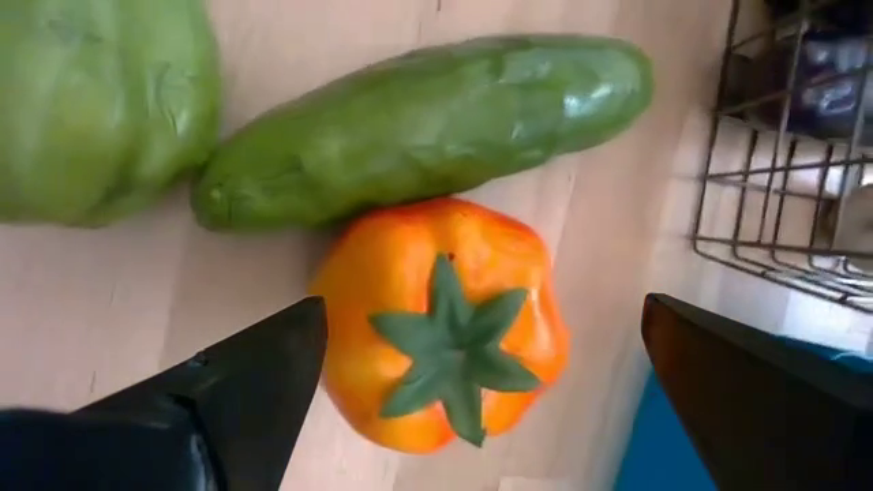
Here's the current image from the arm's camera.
### To centre the green pepper at (96,101) in the frame, would a left or right pan of the camera help?
A: left
B: right
A: left

### If someone pokes the right side of the green cucumber from the camera's perspective, does it slide closer or farther with respect to the green pepper at (96,101)?
A: closer
B: farther
A: closer

